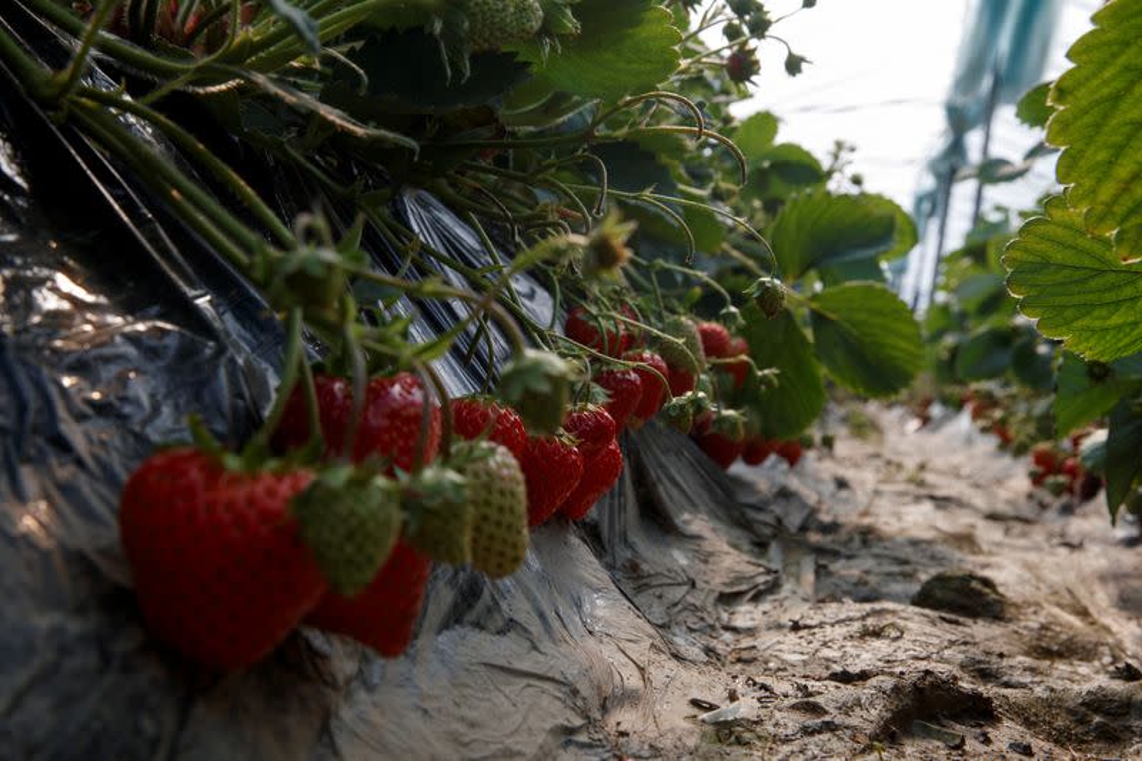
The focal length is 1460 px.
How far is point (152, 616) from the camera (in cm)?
31.8
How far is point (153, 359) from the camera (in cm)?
36.9
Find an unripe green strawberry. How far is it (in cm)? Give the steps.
Location: (496, 507)
Endpoints: (487, 441), (504, 576)
Apparent size = sqrt((504 - 487)^2 + (576 - 441)^2) = 136 px
Actual size: about 3.2 cm
Distance from the camera = focal length * actual size / apparent size = 1460 * 3.2 / 136 = 34.4 cm
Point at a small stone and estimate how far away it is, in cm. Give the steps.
Location: (961, 596)
Endpoints: (920, 590), (1005, 601)
Apparent size = sqrt((1005 - 920)^2 + (601 - 590)^2) = 86 px
Actual size: about 3.9 cm
Distance from the camera = focal length * actual size / apparent size = 1460 * 3.9 / 86 = 66.2 cm
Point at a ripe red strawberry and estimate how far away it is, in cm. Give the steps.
Location: (216, 557)
Endpoints: (159, 454), (270, 648)
Apparent size = sqrt((270 - 159)^2 + (648 - 454)^2) = 224 px
Actual size: about 4.8 cm
Distance from the camera = focal length * actual size / apparent size = 1460 * 4.8 / 224 = 31.3 cm
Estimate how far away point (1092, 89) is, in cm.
42.5
